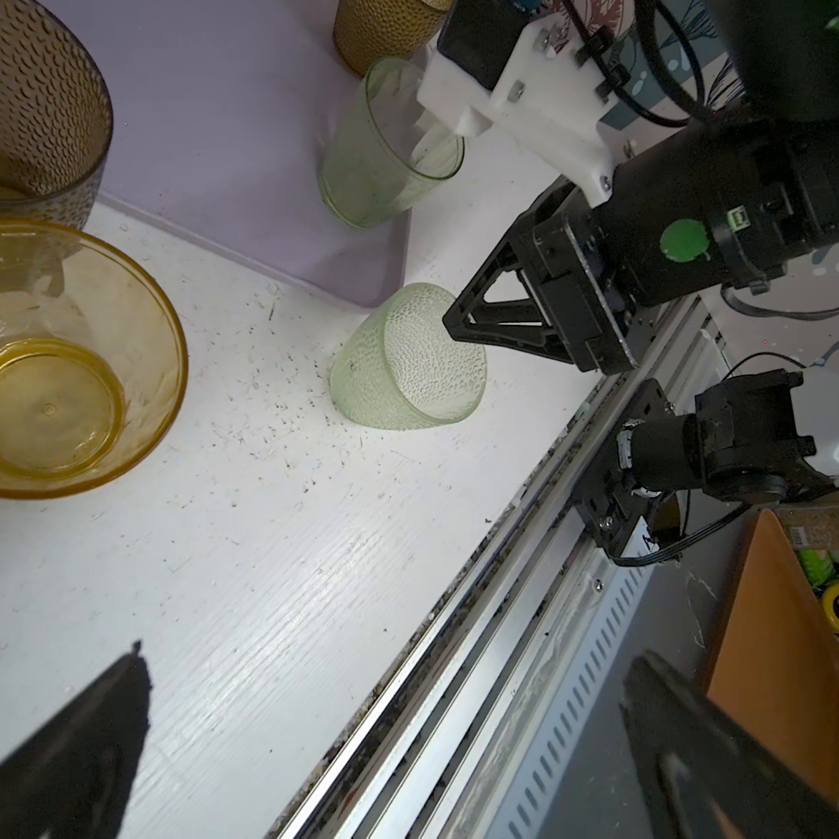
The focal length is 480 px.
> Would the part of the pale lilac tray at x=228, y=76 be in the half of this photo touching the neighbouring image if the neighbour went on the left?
yes
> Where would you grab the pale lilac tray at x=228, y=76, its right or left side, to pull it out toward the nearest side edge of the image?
left
